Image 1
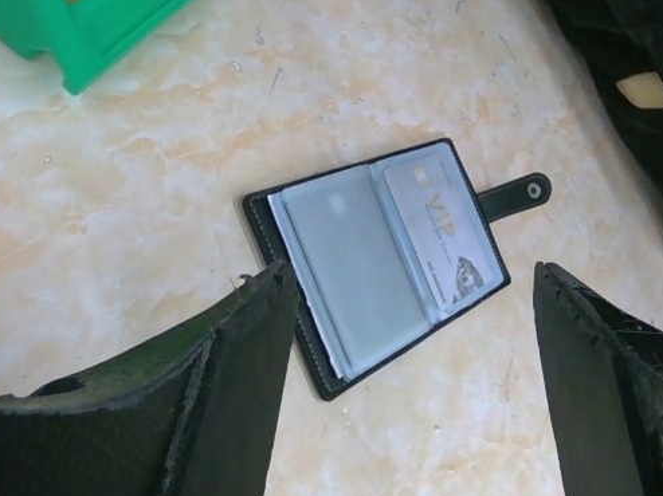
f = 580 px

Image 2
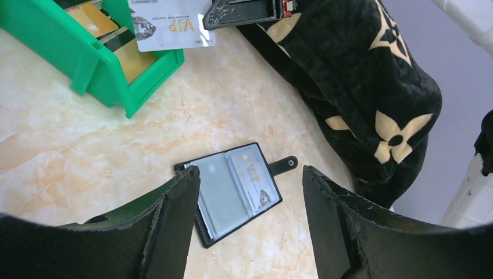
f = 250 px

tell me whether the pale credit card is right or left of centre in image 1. Right.
